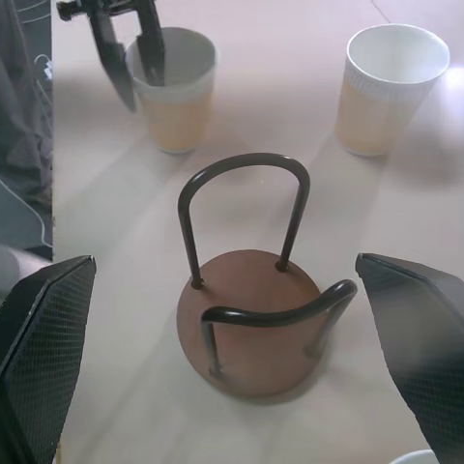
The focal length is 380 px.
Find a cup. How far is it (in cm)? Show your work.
Pixel: (395, 62)
Edges: (346, 62), (416, 109)
Span in the image = sqrt((416 - 346)^2 + (109 - 62)^2) = 84 px
Actual span ≈ 6.8 cm
Depth = focal length * actual span / span in the image = 380 * 6.8 / 84 = 30.8 cm
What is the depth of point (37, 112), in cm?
102.8
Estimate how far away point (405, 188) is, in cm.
32.1
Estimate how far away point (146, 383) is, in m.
0.25
